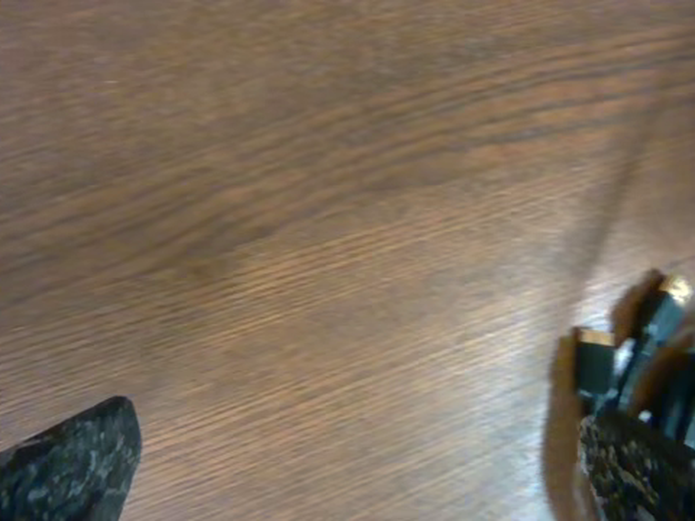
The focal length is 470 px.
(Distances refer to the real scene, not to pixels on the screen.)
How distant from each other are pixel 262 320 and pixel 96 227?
0.220 ft

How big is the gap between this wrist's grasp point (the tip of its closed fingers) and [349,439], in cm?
8.6

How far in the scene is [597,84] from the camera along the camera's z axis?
7.97 inches

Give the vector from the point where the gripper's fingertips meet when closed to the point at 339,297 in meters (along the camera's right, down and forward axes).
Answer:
(-0.007, -0.020, 0.084)

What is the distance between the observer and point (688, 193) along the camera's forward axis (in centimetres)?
20.3

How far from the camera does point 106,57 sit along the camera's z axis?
0.177 metres

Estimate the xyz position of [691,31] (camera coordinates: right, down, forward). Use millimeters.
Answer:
(162, -109, 211)

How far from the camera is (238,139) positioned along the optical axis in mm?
180

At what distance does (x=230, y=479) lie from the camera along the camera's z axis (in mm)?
169

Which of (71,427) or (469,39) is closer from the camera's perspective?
(71,427)

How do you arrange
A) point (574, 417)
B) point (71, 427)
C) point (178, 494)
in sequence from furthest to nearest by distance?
point (574, 417), point (178, 494), point (71, 427)

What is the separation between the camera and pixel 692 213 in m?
0.203

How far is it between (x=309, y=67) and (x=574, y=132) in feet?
0.381

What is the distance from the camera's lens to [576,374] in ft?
0.611

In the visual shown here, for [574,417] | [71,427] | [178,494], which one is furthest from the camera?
[574,417]

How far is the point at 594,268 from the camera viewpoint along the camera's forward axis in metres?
0.194

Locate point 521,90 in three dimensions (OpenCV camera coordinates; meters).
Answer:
(0.075, -0.073, 0.197)

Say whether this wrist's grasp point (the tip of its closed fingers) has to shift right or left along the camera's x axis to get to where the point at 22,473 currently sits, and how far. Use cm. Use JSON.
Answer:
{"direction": "left", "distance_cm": 4.8}

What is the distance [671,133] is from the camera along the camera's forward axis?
205 millimetres

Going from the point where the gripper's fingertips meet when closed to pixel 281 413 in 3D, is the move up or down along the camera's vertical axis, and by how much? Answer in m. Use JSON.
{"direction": "down", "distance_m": 0.022}

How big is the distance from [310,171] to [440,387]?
0.320 feet

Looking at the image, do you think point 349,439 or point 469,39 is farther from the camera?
point 469,39

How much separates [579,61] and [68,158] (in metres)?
0.211

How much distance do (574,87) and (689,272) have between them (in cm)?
9.7

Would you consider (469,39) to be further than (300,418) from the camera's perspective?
Yes

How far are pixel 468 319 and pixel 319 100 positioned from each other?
104mm

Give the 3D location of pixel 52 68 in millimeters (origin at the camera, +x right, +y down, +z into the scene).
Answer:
(-106, -69, 174)
